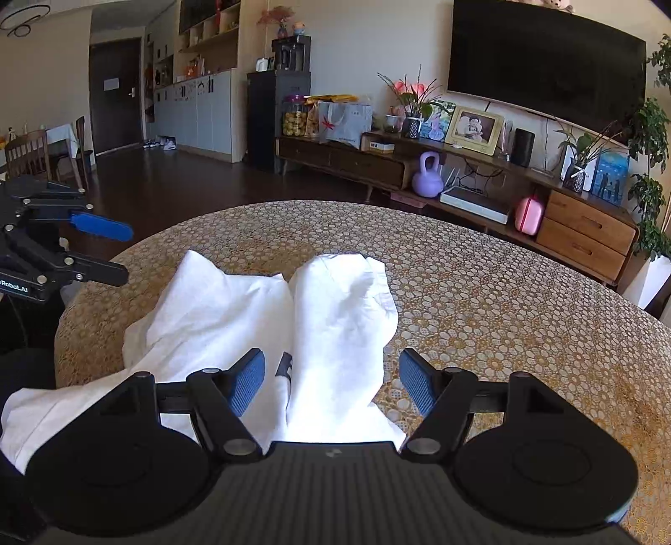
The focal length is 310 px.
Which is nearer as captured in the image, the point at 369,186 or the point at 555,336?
the point at 555,336

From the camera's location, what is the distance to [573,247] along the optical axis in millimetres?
1189

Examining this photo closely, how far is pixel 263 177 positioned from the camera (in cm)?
243.8

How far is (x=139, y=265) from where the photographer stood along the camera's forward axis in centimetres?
40.7

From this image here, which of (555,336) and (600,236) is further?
(600,236)

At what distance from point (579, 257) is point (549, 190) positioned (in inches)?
14.15

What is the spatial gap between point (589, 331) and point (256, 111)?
8.757 ft

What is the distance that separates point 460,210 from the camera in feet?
5.239

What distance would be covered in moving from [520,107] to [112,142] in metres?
5.791

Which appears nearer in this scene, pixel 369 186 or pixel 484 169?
pixel 484 169

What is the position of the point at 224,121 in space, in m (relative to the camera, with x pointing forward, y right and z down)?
(2.708, -1.074, -1.565)

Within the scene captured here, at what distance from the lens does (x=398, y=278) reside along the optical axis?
0.418 m

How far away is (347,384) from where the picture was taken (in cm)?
20.3

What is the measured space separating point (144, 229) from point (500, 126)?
222.1 cm

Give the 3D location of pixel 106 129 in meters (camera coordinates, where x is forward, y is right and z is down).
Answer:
(3.923, -3.923, -2.596)

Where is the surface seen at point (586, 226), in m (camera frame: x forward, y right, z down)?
(1.109, 1.192, -0.250)

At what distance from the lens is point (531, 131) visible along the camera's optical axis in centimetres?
137.7

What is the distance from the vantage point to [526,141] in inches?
53.50

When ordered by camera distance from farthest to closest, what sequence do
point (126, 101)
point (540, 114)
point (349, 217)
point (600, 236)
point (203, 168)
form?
point (126, 101), point (203, 168), point (540, 114), point (600, 236), point (349, 217)

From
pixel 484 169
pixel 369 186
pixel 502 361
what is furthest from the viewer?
pixel 369 186

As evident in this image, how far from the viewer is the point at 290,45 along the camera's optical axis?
2.071 m

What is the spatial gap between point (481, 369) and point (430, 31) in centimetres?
207.1

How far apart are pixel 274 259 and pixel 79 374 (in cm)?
30.1
